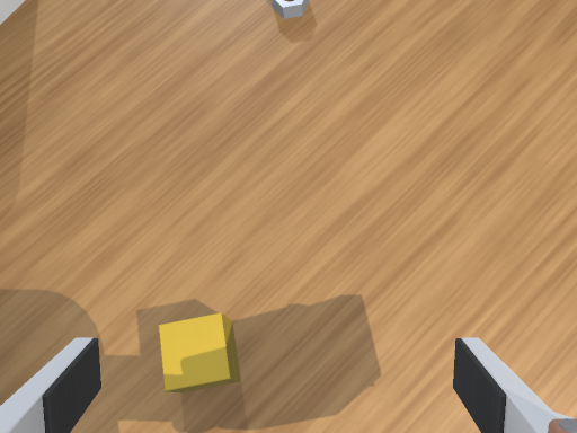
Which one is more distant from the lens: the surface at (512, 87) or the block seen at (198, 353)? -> the surface at (512, 87)
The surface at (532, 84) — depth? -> 24.3 centimetres
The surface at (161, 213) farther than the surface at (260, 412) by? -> 3.1 centimetres
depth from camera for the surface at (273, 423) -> 20.3 centimetres
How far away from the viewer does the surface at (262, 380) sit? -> 20.9 centimetres
